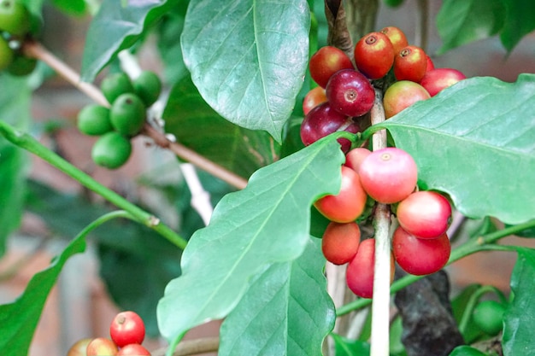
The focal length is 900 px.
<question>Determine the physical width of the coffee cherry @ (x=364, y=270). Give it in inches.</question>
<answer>0.5 inches</answer>
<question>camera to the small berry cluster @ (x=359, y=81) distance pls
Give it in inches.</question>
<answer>9.0 inches</answer>
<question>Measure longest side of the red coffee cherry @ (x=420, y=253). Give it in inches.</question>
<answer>0.5 inches</answer>
